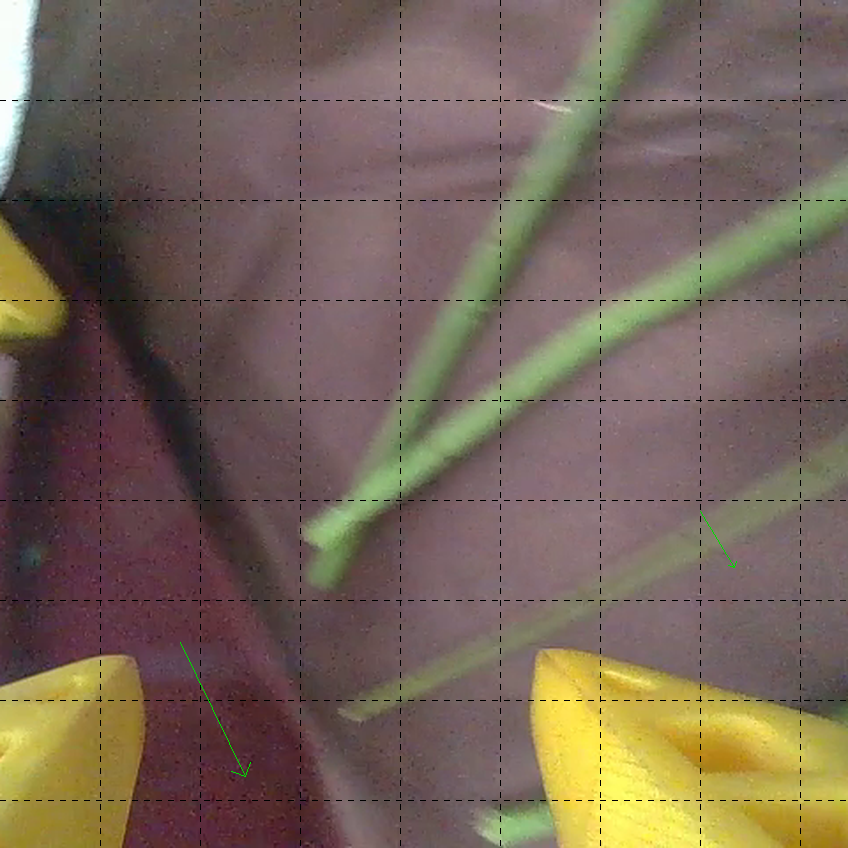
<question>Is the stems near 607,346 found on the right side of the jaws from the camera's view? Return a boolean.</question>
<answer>True</answer>
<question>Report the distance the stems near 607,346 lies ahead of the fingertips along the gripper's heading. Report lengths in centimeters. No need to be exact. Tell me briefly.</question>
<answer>The stems near 607,346: 7 centimeters.</answer>
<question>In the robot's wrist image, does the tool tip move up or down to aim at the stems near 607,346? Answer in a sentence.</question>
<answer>Shift up, then it points at the stems near 607,346.</answer>
